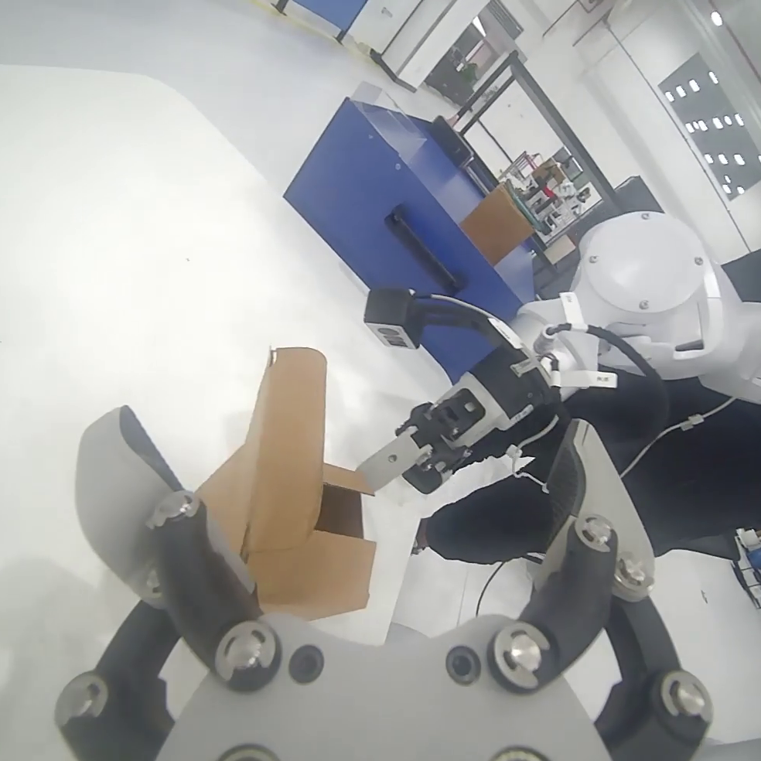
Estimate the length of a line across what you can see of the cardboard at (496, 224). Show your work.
True size ~ 8.2 cm
Edge pixels: (479, 203), (514, 247)
Apparent size = sqrt((514 - 479)**2 + (247 - 203)**2) = 56 px
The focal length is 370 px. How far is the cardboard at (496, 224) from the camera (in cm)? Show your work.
Distance from the camera = focal length * true size / apparent size = 370 * 8.2 / 56 = 54.2 cm
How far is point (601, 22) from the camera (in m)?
4.703
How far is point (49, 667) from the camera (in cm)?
16.2
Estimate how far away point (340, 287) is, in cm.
50.2
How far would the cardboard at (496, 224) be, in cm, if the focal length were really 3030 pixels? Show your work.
Distance from the camera = focal length * true size / apparent size = 3030 * 8.2 / 56 = 443.7 cm
